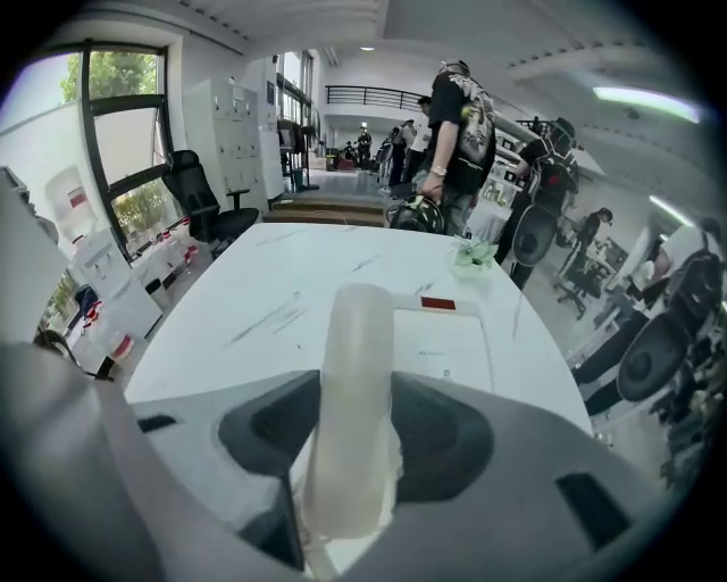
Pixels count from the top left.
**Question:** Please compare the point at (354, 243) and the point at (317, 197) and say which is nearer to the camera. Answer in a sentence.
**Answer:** The point at (354, 243) is closer.

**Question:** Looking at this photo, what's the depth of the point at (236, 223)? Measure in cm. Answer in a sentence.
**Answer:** That's 117.7 centimeters.

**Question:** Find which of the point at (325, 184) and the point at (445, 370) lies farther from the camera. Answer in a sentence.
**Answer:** The point at (325, 184) is further away.

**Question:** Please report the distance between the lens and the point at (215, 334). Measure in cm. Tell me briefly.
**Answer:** Roughly 19.3 centimeters.

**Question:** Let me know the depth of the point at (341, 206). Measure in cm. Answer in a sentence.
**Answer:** The point at (341, 206) sits about 242.1 centimeters away.

